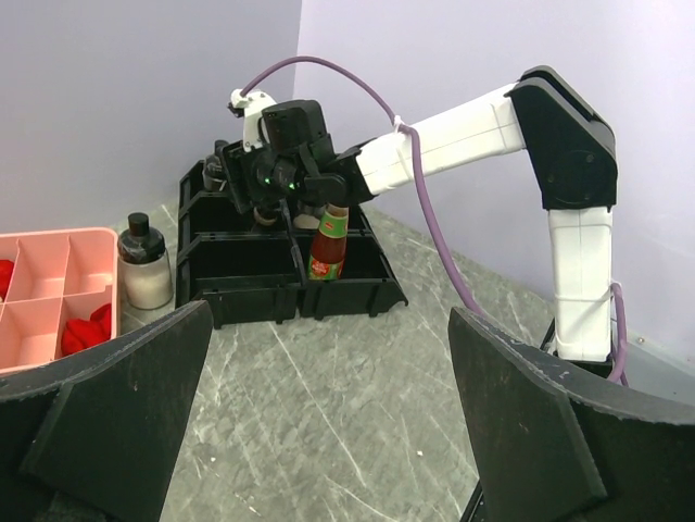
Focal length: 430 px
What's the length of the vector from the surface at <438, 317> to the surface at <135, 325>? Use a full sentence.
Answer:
The direct distance between the surface at <438, 317> and the surface at <135, 325> works out to 46.4 cm.
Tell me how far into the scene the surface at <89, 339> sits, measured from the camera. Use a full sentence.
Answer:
The distance between the lens and the surface at <89, 339> is 49.8 cm.
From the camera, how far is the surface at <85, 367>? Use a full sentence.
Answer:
Measured from the camera, the surface at <85, 367> is 8.6 cm away.
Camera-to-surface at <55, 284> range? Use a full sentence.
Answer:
The estimated depth of the surface at <55, 284> from the camera is 61.5 cm.
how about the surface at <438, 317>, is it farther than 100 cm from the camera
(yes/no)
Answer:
no
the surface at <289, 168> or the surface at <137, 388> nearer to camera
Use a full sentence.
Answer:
Between the surface at <137, 388> and the surface at <289, 168>, the nearer to the camera turns out to be the surface at <137, 388>.
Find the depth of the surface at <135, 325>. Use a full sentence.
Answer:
In this image, the depth of the surface at <135, 325> is roughly 59.3 cm.
